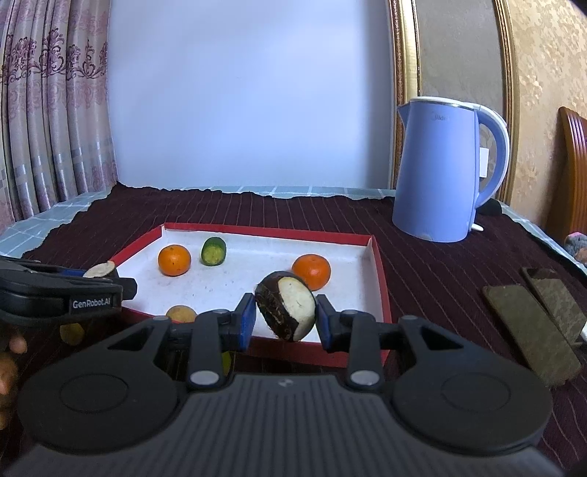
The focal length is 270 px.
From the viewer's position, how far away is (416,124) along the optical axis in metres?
0.370

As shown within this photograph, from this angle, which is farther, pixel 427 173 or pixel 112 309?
pixel 427 173

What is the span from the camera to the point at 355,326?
0.084 meters

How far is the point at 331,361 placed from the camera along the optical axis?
19.0 cm

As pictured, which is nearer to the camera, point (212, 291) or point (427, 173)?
point (212, 291)

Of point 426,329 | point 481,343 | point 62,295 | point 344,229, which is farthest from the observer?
point 344,229

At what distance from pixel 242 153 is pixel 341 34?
0.534 metres

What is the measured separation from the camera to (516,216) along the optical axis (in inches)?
18.71

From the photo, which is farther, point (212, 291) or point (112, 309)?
point (212, 291)

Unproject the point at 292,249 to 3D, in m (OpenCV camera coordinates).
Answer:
(0.010, 0.022, 0.360)

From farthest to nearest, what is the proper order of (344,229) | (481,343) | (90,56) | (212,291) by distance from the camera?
1. (90,56)
2. (344,229)
3. (212,291)
4. (481,343)

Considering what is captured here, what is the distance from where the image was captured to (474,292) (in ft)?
0.861

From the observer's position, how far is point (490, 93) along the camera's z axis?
0.540 m

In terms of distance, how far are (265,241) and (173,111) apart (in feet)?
2.747

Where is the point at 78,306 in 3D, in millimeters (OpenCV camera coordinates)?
(-106, 38, 107)

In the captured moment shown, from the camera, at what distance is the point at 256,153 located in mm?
915

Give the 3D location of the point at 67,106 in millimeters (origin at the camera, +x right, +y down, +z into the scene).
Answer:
(-933, -543, 797)

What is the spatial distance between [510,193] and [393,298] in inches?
27.54

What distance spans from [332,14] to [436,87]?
1.322 ft

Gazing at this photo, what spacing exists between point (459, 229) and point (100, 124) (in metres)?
1.400

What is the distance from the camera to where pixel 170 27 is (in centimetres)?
77.5

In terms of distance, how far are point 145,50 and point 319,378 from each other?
4.118 feet

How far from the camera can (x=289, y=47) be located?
2.412 feet
